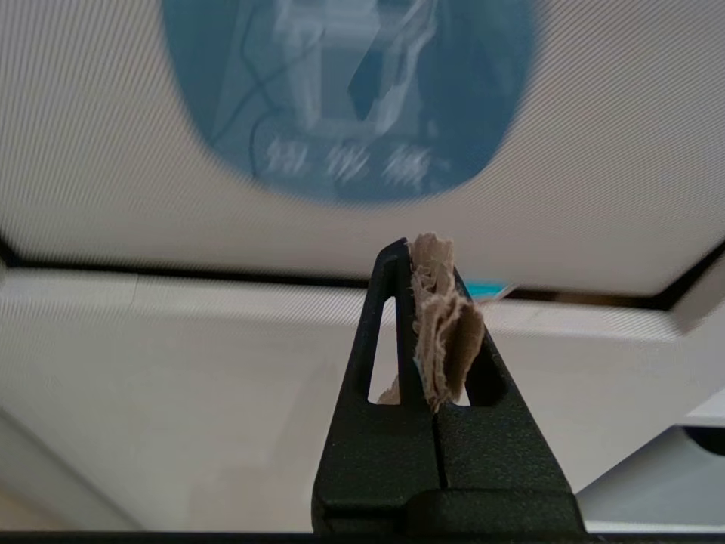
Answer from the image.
Which has more distance from the camera: pixel <212, 47> or pixel <124, 288>? pixel <124, 288>
Quick one: pixel <668, 480> or pixel <100, 149>, which is farther out from the camera? pixel <668, 480>
For pixel <501, 251> and pixel <131, 177>, which is farther from the camera? pixel <501, 251>
At what distance from the camera does pixel <624, 274> appear? I need it in cm. Digits only. 20.9
